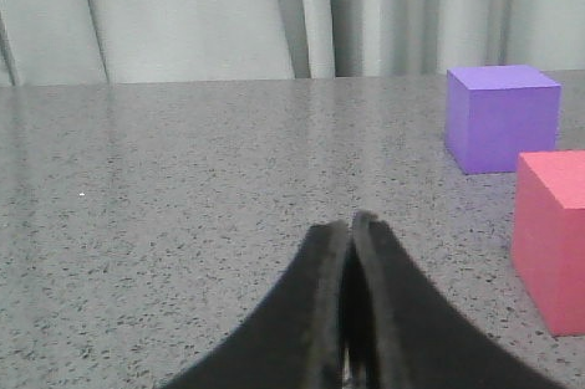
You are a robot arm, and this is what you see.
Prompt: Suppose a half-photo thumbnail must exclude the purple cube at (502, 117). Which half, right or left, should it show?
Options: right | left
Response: left

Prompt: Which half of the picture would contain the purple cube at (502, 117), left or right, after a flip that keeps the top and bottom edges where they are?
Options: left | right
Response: left

